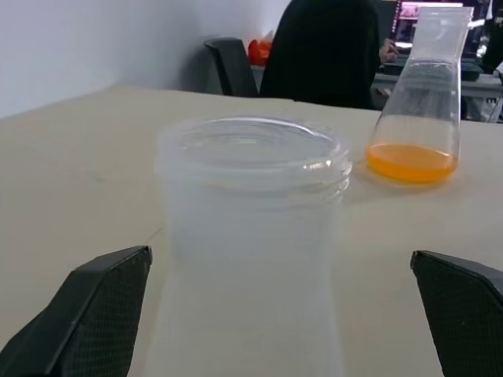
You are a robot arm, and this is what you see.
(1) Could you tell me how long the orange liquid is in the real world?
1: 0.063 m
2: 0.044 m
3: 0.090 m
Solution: 3
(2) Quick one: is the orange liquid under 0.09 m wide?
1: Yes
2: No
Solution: 1
